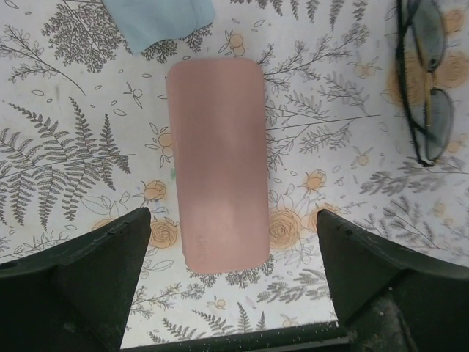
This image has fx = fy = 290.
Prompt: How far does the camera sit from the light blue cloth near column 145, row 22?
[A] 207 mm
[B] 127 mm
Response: [A]

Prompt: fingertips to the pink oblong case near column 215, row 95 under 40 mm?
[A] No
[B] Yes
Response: [A]

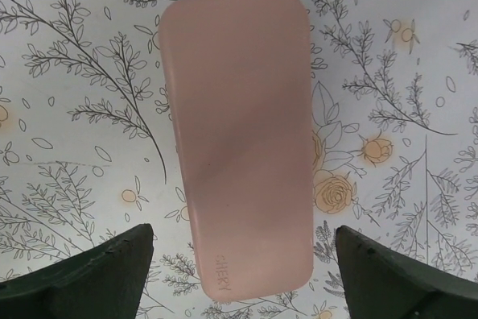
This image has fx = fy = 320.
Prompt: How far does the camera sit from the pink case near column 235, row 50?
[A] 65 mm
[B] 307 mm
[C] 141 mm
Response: [C]

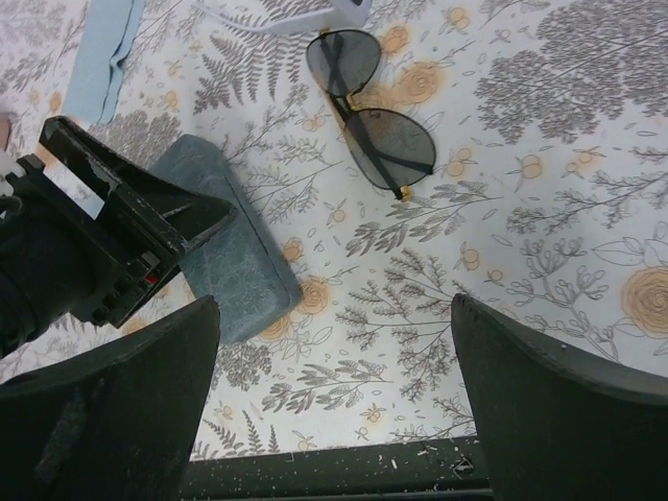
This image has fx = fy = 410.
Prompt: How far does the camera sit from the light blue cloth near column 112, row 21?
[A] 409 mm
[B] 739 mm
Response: [A]

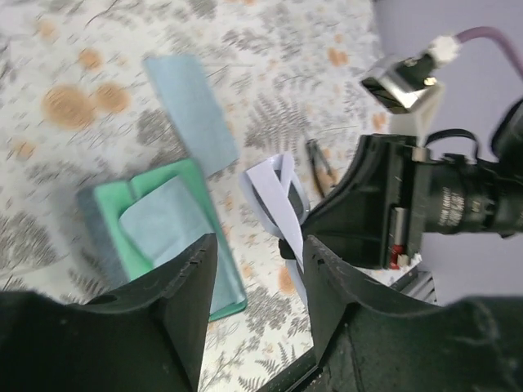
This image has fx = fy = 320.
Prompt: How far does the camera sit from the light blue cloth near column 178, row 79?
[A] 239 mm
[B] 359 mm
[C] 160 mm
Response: [B]

